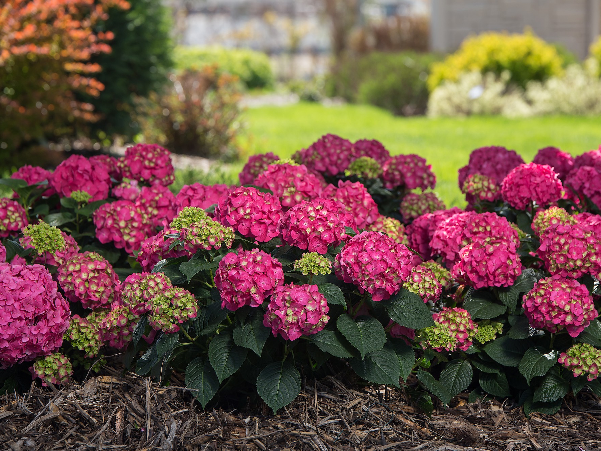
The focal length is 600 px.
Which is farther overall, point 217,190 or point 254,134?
point 254,134

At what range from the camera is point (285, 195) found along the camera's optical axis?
2.38 m

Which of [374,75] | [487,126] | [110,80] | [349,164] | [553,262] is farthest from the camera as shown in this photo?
[374,75]

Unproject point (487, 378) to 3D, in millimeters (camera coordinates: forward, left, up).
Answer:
(2276, -710, -580)

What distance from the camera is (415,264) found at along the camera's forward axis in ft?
8.36

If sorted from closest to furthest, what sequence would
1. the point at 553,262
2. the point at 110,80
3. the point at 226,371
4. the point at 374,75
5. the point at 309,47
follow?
the point at 226,371 → the point at 553,262 → the point at 110,80 → the point at 374,75 → the point at 309,47

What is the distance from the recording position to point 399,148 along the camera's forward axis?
22.9ft

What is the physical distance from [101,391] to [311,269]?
874mm

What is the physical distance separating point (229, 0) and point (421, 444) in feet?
101

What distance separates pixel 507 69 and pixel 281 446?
10.6 meters

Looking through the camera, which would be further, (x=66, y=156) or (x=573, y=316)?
(x=66, y=156)

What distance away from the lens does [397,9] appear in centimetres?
3302

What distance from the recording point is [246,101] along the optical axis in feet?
55.5

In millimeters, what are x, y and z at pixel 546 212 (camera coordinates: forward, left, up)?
(2442, -1000, 52)

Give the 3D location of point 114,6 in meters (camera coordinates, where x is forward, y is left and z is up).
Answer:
(6.86, 2.10, 2.47)

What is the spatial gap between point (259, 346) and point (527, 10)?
14513mm

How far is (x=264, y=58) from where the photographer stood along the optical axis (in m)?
23.8

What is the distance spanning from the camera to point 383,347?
2.00m

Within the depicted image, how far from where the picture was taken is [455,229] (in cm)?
243

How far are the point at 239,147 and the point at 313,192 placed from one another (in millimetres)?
5320

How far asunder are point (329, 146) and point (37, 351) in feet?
5.17

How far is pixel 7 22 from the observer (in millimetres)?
5361

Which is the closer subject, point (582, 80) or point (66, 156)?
point (66, 156)
